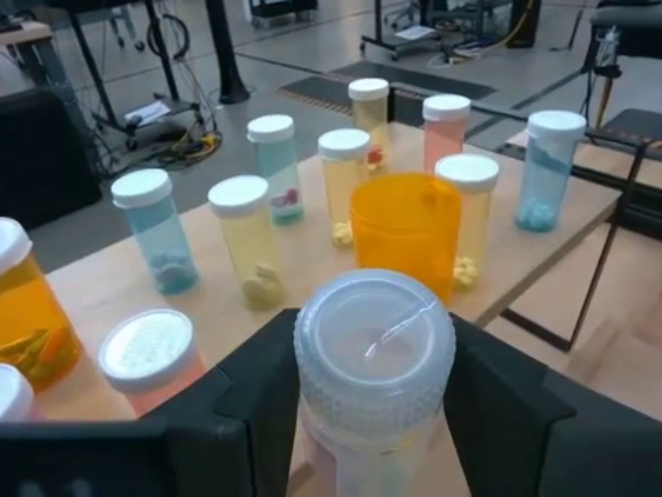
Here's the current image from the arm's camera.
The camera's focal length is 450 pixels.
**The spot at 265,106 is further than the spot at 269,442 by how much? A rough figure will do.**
by 3.2 m

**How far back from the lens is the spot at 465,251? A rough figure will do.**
It's 0.2 m away.

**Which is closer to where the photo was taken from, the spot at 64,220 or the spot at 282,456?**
The spot at 282,456 is nearer the lens.

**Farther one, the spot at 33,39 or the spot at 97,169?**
Farther: the spot at 97,169

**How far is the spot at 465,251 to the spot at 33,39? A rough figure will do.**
It comes to 2.7 m.

